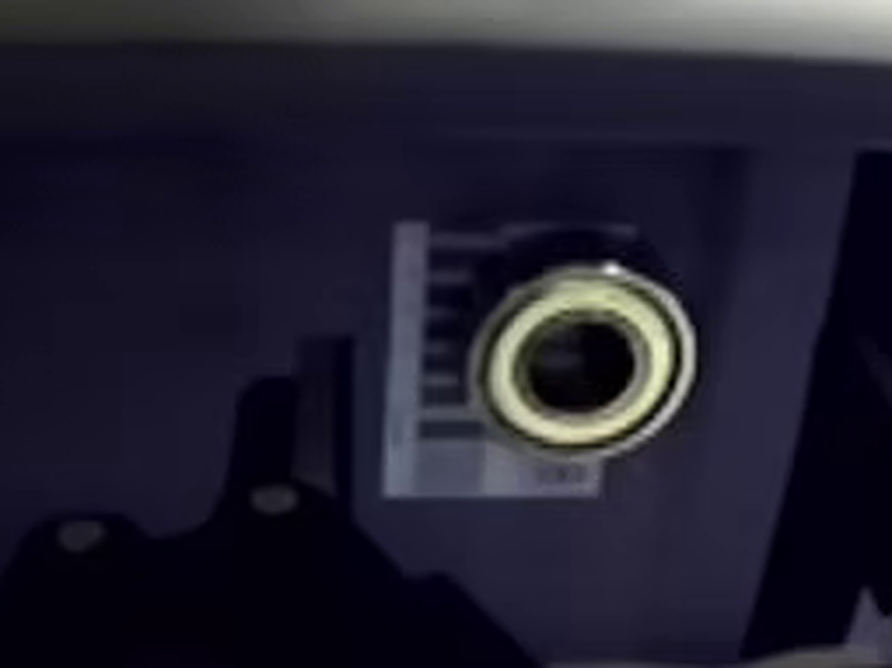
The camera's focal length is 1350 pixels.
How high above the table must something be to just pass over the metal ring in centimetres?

It reaches 1.8 cm.

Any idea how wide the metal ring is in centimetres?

I'd say 3.3 cm.

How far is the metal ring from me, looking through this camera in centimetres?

Roughly 19.0 cm.

